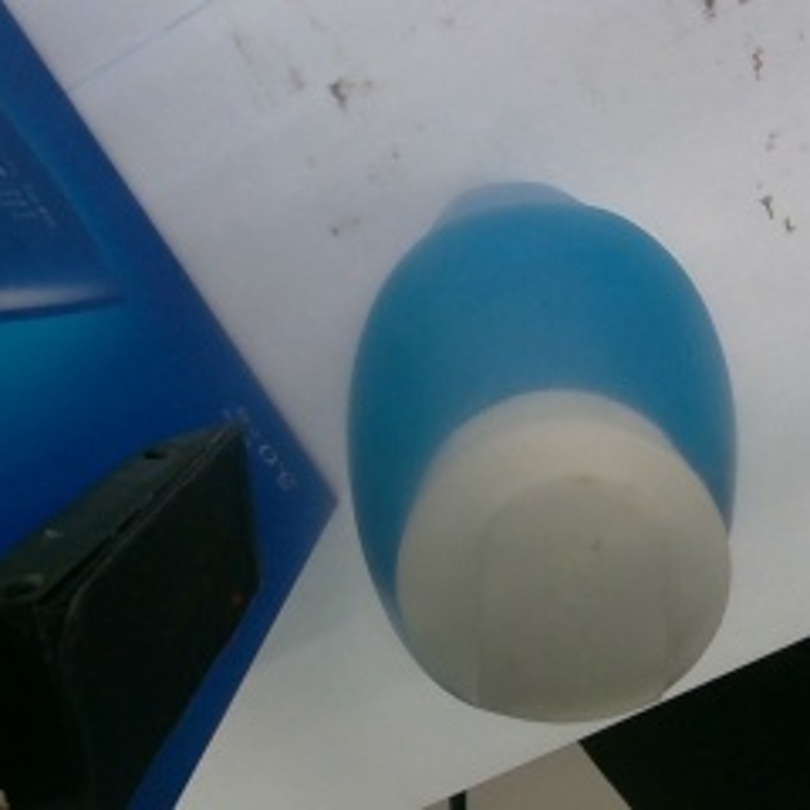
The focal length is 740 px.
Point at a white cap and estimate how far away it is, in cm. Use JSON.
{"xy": [565, 558], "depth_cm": 5.9}
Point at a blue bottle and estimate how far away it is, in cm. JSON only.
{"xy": [545, 430], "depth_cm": 6.6}
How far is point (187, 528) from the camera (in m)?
0.082
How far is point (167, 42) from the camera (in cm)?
21.8
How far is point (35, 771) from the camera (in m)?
0.063
